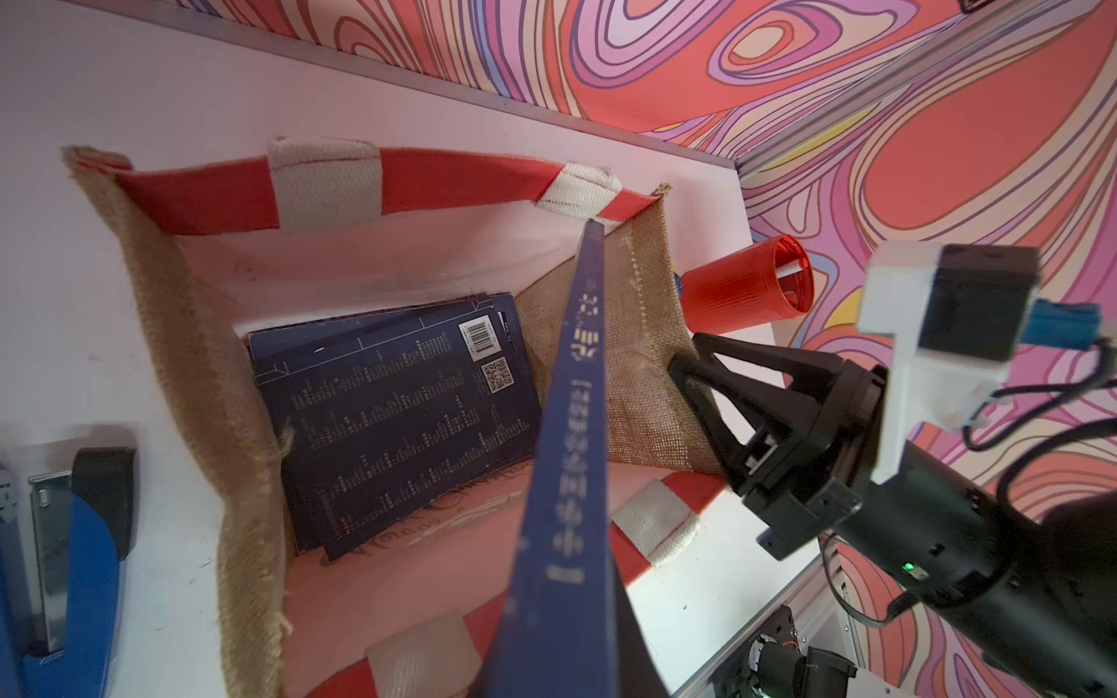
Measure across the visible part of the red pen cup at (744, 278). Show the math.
Real size ≈ 9.9 cm
Opposite edges: (738, 252), (755, 325)
Size in the image = √((755 - 738)² + (325 - 252)²) = 75 px
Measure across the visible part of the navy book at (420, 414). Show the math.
Real size ≈ 19.3 cm
Opposite edges: (292, 446), (533, 386)
Size in the image = √((533 - 292)² + (446 - 386)²) = 248 px
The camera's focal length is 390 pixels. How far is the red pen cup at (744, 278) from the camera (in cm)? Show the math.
Depth = focal length × real size / size in the image = 390 × 9.9 / 75 = 51.5 cm
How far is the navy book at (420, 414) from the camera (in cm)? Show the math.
Depth = focal length × real size / size in the image = 390 × 19.3 / 248 = 30.4 cm
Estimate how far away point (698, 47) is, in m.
0.511
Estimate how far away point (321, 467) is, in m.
0.276
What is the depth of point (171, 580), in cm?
26.4
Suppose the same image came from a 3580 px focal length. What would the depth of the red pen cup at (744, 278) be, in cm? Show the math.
Depth = focal length × real size / size in the image = 3580 × 9.9 / 75 = 472.6 cm
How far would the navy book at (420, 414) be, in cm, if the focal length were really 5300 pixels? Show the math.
Depth = focal length × real size / size in the image = 5300 × 19.3 / 248 = 412.5 cm
